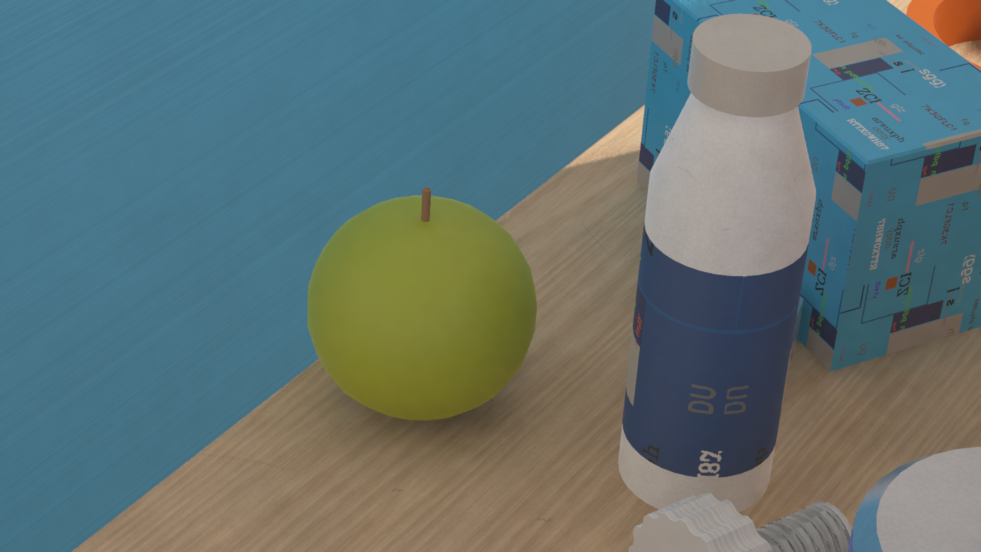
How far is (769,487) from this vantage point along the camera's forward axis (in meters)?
0.618

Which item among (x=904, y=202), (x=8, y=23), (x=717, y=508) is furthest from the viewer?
(x=8, y=23)

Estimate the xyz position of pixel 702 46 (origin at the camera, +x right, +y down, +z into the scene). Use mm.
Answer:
(53, -57, 540)

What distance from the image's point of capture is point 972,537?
1.383 feet

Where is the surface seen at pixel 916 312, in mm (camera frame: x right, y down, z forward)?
(132, 11, 668)

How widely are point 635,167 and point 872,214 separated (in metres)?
0.139

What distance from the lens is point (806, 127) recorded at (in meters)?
0.644

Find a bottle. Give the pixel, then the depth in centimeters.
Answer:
(721, 270), 55.7 centimeters

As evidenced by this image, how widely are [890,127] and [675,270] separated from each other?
0.360 ft

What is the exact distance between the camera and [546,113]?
1.471 metres

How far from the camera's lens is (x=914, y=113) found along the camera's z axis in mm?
644

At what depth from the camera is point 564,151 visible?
1516mm

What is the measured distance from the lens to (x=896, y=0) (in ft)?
2.853

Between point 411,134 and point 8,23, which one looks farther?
point 411,134

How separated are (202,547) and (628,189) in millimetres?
227

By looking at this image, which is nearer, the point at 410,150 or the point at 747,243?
the point at 747,243

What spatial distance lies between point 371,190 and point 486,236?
70.1 cm

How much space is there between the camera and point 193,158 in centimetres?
114.0
